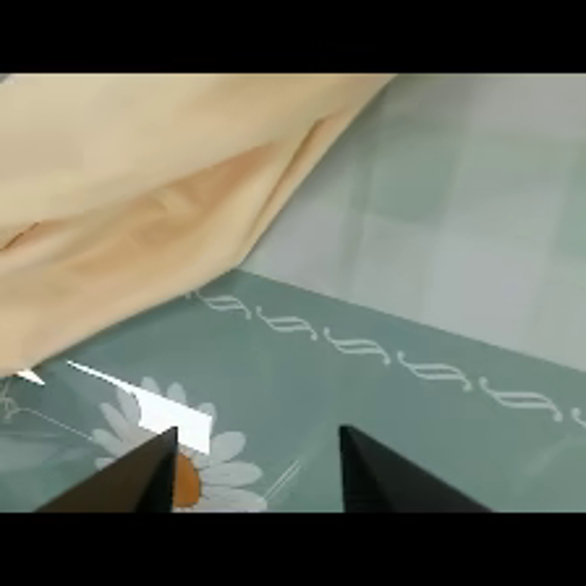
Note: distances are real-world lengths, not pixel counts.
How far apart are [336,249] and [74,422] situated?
0.720 feet

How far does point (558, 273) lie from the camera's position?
22.4 centimetres

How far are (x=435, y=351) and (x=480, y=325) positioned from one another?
22 millimetres

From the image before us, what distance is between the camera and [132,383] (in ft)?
1.154

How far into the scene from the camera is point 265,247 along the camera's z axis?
28.0cm

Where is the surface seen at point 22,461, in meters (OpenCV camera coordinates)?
(-0.164, 0.097, 0.425)

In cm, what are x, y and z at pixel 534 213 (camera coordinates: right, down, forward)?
(10.3, -4.1, 22.1)

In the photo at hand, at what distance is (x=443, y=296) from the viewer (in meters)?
0.247

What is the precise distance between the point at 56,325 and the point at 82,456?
95 mm

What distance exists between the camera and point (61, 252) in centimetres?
33.0

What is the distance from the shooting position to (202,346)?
317 millimetres

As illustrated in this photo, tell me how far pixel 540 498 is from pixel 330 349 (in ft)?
0.354

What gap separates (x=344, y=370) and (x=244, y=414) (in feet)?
0.214

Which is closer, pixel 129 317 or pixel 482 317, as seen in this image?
pixel 482 317

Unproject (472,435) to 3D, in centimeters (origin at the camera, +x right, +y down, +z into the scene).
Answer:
(9.4, 4.8, 26.0)

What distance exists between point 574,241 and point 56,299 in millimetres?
265

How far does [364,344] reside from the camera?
271 millimetres

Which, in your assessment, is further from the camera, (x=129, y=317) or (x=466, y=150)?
(x=129, y=317)

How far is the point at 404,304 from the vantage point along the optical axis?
25.6 centimetres

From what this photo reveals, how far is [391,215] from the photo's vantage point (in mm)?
247
